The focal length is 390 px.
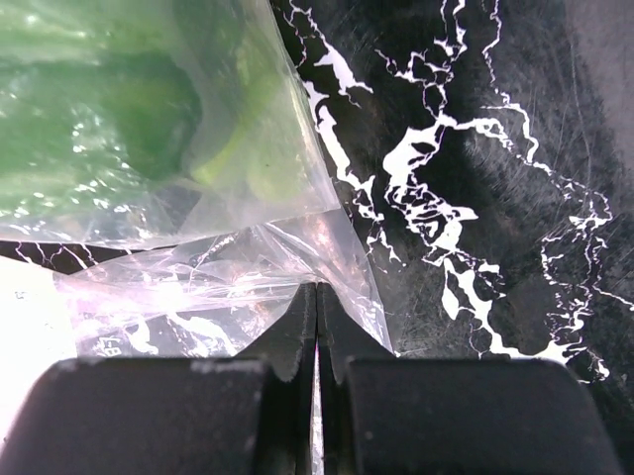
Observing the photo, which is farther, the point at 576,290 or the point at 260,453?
the point at 576,290

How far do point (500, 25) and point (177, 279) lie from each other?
0.17 m

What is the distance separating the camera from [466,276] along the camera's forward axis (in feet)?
0.53

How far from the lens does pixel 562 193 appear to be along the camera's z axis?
13.8cm

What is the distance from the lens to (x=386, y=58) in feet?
0.43

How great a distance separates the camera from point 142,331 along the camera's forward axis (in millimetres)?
220

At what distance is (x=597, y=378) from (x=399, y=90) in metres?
0.15

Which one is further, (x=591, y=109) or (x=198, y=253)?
(x=198, y=253)

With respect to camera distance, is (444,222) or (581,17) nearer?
(581,17)

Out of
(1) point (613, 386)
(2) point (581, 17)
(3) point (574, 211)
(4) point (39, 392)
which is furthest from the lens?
(1) point (613, 386)

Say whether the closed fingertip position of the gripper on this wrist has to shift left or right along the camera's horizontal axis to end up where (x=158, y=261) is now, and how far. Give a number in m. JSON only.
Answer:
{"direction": "left", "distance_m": 0.078}

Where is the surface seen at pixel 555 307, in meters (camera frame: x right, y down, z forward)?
(0.097, 0.027, 0.159)

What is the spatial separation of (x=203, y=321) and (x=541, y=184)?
0.17m

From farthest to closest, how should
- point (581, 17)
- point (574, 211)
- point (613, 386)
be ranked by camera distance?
point (613, 386)
point (574, 211)
point (581, 17)

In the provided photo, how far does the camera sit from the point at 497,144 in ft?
0.45

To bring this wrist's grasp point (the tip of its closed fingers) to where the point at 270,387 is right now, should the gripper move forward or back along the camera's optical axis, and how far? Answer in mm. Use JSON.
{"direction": "back", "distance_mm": 109}

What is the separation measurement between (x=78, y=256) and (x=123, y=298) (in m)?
0.03

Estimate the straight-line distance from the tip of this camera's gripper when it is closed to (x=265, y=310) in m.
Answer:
0.05

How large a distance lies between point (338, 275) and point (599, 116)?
111 mm

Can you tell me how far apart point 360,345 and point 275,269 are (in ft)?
0.31

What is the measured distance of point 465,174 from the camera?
143 mm

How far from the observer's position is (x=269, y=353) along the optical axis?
0.271 ft

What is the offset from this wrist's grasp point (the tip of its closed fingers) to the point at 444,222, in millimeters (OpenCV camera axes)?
(51, -27, 4)

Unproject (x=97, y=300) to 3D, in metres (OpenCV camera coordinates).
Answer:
(-0.124, 0.033, 0.213)

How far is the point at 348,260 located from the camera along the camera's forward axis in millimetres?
170

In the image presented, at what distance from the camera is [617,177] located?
132 millimetres

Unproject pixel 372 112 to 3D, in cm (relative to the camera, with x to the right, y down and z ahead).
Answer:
(1.9, -4.7, 14.1)
